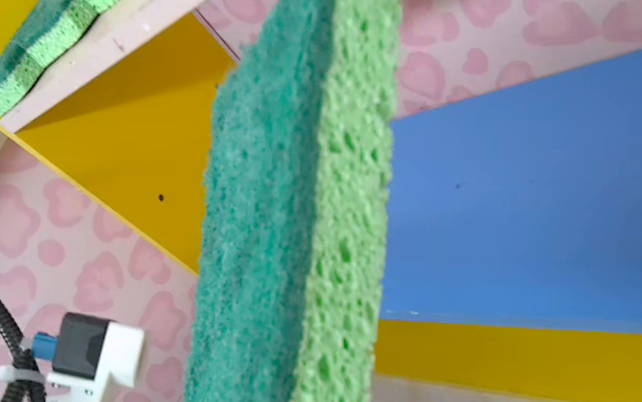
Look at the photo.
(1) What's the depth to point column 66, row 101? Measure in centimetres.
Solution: 42.6 cm
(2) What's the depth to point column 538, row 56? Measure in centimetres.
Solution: 63.3 cm
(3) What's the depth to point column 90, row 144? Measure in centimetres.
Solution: 43.7 cm
